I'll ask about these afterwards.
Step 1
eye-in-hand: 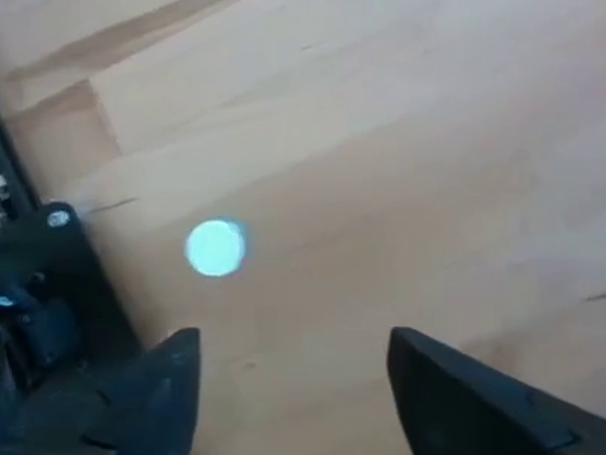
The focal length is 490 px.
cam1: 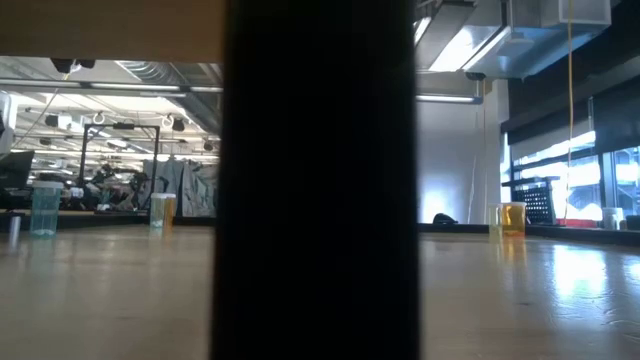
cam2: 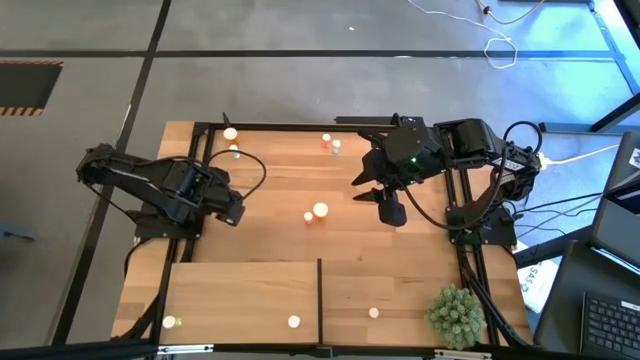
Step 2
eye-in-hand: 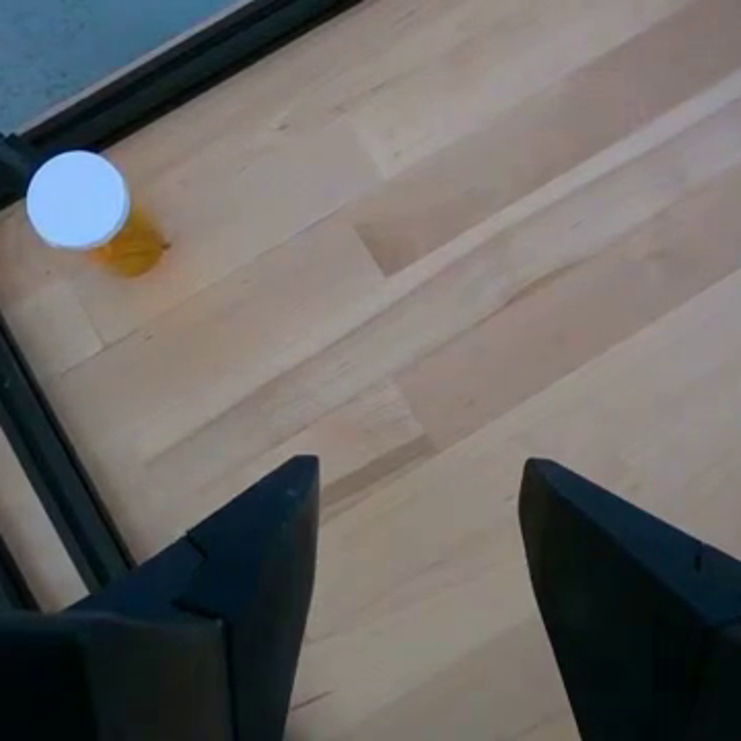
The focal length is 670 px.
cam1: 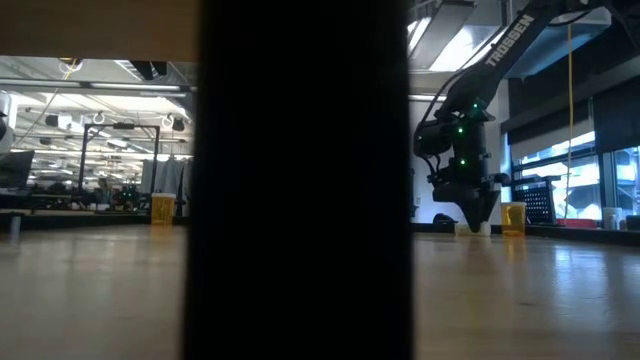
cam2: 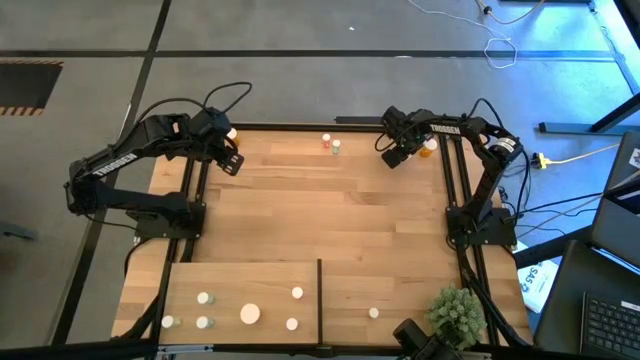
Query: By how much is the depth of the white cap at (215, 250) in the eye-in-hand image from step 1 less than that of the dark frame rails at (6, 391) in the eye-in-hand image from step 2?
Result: 101 millimetres
